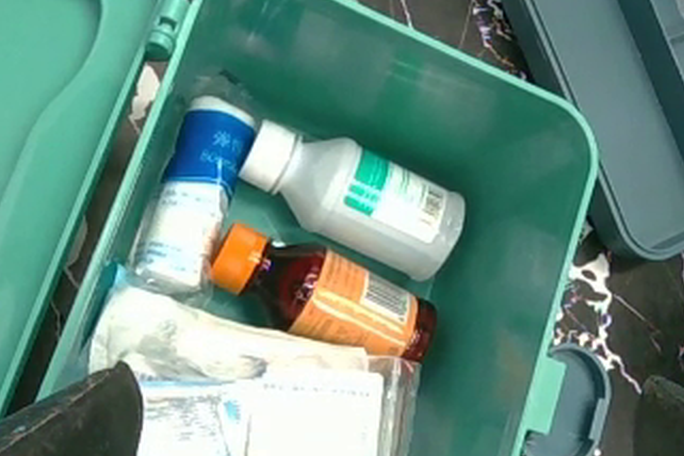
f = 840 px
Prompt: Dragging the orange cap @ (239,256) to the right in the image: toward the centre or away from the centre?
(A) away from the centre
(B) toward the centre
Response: B

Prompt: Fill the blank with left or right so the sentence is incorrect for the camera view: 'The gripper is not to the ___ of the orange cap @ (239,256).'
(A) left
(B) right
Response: B

